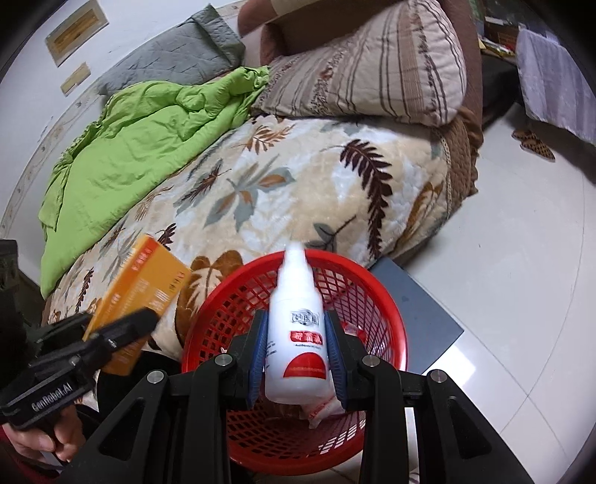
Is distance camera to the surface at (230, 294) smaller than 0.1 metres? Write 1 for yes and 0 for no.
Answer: 0
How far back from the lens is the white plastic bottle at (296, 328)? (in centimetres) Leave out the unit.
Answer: 10.0
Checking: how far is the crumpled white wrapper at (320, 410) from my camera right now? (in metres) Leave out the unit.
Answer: 0.219
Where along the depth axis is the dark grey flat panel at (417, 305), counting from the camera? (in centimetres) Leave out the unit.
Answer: 32.2
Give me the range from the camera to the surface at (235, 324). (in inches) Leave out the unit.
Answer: 10.4
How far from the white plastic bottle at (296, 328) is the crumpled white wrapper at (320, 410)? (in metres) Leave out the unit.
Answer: 0.189
